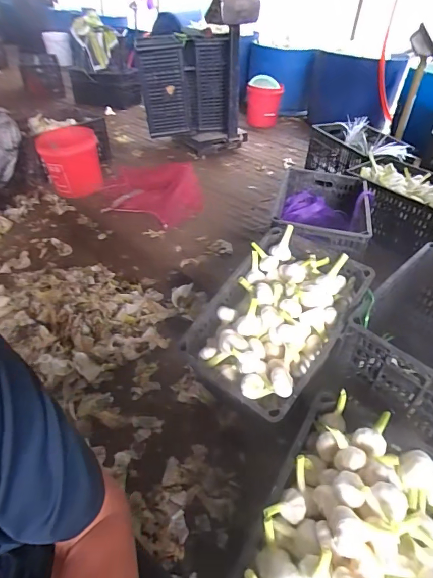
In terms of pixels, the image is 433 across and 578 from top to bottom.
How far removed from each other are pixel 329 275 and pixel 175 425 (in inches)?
21.39

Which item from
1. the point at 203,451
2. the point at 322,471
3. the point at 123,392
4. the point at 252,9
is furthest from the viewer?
the point at 252,9

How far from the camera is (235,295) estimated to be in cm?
95.3

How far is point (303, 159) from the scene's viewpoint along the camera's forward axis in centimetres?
193.8

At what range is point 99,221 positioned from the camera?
150.3cm

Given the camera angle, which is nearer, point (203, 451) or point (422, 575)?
point (422, 575)

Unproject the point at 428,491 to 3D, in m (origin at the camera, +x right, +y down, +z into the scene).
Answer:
(0.369, 0.352, 0.632)

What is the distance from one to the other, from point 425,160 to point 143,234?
1.206m

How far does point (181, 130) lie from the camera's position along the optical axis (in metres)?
1.832

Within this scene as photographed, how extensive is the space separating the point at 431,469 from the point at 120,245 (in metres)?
1.190

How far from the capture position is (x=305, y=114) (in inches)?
98.27

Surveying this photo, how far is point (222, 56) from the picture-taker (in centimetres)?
169.6

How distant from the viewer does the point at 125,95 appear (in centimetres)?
235.6

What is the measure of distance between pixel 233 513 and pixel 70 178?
50.99 inches

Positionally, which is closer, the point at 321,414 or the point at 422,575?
the point at 422,575

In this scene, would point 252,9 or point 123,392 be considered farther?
point 252,9

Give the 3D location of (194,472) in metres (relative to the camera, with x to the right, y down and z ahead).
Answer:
(-0.052, 0.428, 0.847)

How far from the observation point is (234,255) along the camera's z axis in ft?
4.258

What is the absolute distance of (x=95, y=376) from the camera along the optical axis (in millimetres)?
996

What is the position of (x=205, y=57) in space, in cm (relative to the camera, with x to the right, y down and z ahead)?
(-5.0, -106.1, 166.6)

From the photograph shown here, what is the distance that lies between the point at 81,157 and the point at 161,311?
0.706 meters

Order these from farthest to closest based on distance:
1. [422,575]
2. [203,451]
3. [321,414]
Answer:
[203,451]
[321,414]
[422,575]

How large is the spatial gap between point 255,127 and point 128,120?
769 millimetres
